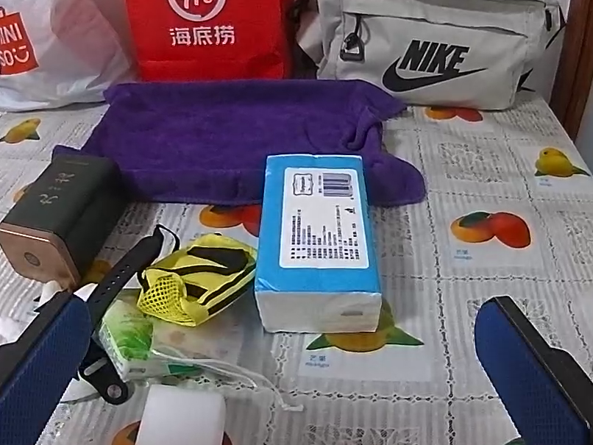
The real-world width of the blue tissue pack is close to 9 cm.
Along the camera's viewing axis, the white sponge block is 25 cm out.
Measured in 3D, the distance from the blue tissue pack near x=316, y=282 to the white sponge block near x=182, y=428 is 14 cm.
